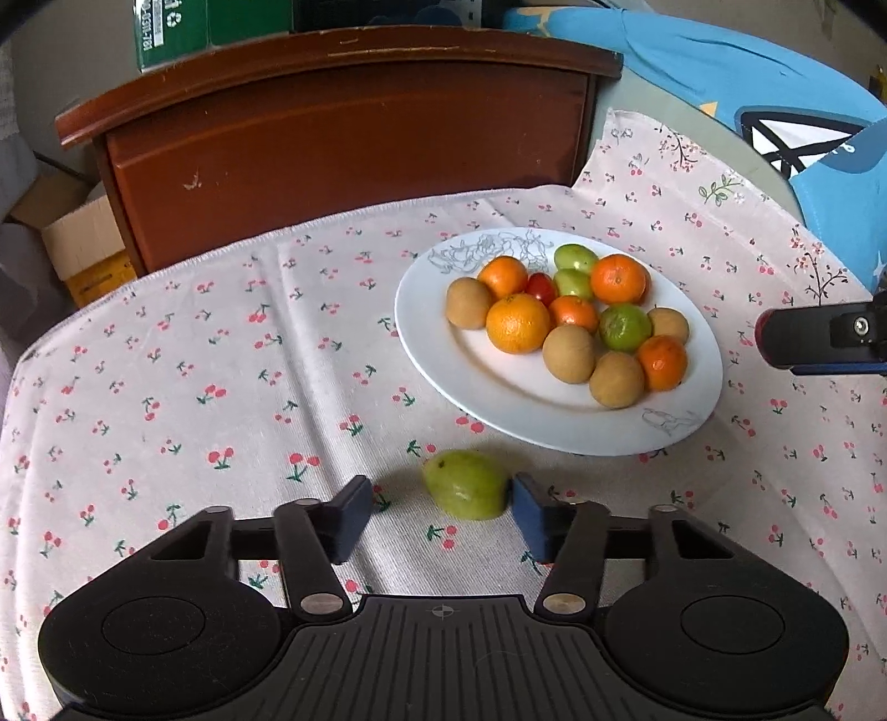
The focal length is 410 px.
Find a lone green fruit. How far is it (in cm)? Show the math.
Pixel: (466, 484)
Opposite edges: (465, 450), (465, 519)
Apparent span = 519 - 450 = 69 px
True span ≈ 2.8 cm
Distance = focal length * true span / apparent span = 410 * 2.8 / 69 = 16.6 cm
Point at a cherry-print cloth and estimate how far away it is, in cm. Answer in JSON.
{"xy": [222, 361], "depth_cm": 22.0}
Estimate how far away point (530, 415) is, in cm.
18.8
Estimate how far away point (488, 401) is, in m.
0.190
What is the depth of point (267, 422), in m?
0.193
